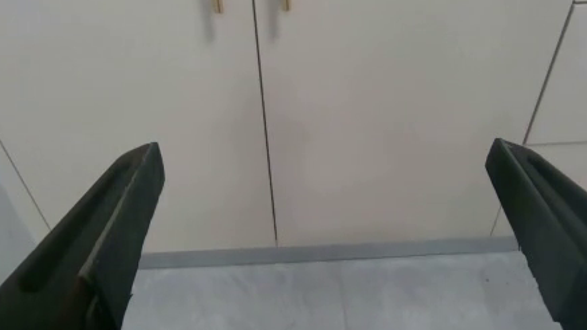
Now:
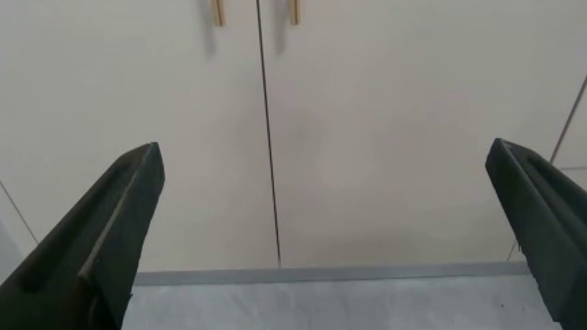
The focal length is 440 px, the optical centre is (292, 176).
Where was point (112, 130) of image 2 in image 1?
[119, 114]
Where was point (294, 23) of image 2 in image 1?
[286, 9]
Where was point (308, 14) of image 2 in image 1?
[298, 2]
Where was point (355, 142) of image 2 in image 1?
[344, 122]
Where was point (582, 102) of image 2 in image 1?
[551, 81]
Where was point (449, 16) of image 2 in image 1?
[425, 2]
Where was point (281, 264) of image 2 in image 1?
[278, 243]
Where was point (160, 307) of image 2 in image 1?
[163, 289]
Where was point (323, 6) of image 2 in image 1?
out of view
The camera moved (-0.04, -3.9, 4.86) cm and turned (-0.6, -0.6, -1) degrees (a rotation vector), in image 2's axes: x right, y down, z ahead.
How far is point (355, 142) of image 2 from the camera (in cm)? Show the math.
Same point in image 1: (344, 122)
Lens distortion: small
Corrected for the turn = (344, 122) rotated by (0.6, 0.6, 1) degrees = (350, 118)
Parallax in y = 118 - 142 = -24 px
Pixels from centre = 118 - 176 = -58 px
Depth = (focal length * move down - pixels from centre * move ahead) / parallax = (440 * (-3.9) - (-58) * 4.86) / (-24) = (-1716 - (-281.88)) / (-24) = -1434.12 / (-24) = 59.8 cm
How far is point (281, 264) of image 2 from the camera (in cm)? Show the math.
Same point in image 1: (278, 243)
Lens distortion: small
Corrected for the turn = (278, 243) rotated by (0.6, 0.6, 1) degrees = (282, 238)
Parallax in y = 238 - 264 = -26 px
Pixels from centre = 238 - 176 = 62 px
Depth = (focal length * move down - pixels from centre * move ahead) / parallax = (440 * (-3.9) - 62 * 4.86) / (-26) = (-1716 - 301.32) / (-26) = -2017.32 / (-26) = 77.6 cm
